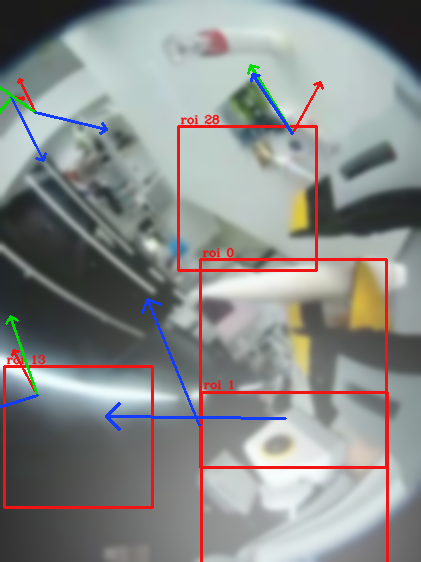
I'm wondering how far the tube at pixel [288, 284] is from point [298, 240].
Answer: 45 centimetres
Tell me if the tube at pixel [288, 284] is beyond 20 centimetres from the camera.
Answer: no
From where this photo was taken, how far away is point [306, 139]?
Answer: 21 centimetres
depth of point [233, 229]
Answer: 291 centimetres
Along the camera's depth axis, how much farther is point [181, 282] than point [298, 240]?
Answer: 492 centimetres
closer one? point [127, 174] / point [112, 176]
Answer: point [127, 174]
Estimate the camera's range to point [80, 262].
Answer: 338 centimetres
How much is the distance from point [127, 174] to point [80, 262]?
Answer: 233 centimetres
